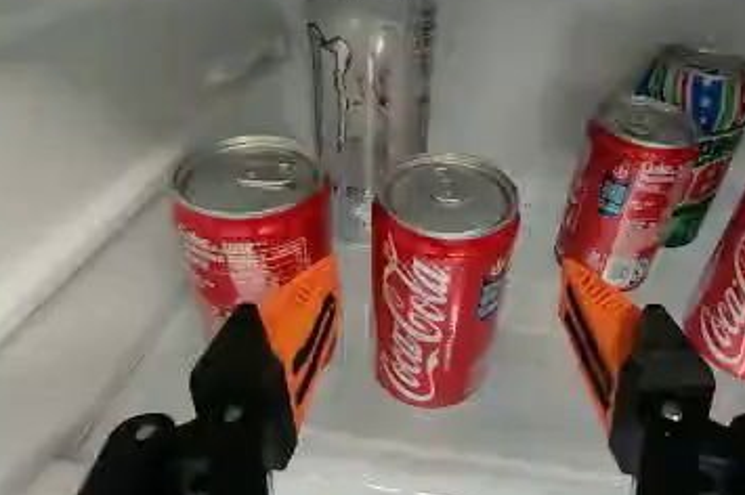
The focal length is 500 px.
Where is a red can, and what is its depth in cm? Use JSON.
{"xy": [435, 334], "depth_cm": 19.4}
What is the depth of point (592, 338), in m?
0.16
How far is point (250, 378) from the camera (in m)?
0.12
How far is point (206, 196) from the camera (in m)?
0.18
